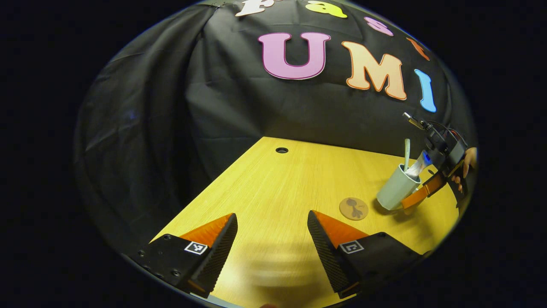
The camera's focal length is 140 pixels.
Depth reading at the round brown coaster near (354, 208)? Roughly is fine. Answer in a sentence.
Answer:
From where the picture was taken, the round brown coaster near (354, 208) is about 11 inches away.
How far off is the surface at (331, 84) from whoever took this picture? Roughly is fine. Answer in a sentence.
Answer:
The surface at (331, 84) lies at roughly 18 inches from the camera.
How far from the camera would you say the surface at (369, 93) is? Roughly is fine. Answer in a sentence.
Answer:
From the viewpoint of this photo, the surface at (369, 93) is 17 inches away.
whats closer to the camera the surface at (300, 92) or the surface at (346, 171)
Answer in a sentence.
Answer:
Measured from the camera, the closer of the surface at (300, 92) and the surface at (346, 171) is the surface at (346, 171).
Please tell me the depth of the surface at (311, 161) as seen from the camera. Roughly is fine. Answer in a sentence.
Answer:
Relative to the camera, the surface at (311, 161) sits at a depth of 19 inches.
